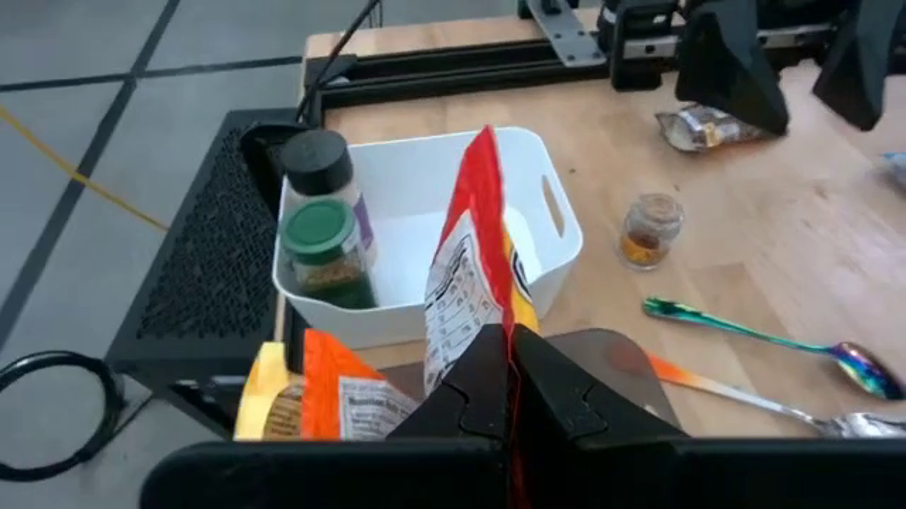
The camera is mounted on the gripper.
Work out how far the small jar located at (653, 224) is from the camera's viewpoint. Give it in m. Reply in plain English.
The distance between the lens and the small jar located at (653, 224) is 0.335 meters.

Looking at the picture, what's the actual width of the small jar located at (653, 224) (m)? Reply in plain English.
The real width of the small jar located at (653, 224) is roughly 0.036 meters.

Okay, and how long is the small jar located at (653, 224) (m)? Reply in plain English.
The maximum extent of the small jar located at (653, 224) is roughly 0.061 meters.

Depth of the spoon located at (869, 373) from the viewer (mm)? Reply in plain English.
The distance from the camera to the spoon located at (869, 373) is 297 millimeters.

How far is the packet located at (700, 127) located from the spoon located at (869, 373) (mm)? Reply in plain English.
The 3D distance between the packet located at (700, 127) and the spoon located at (869, 373) comes to 250 millimeters.

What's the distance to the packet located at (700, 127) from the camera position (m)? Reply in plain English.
In camera coordinates, the packet located at (700, 127) has a depth of 0.440 meters.

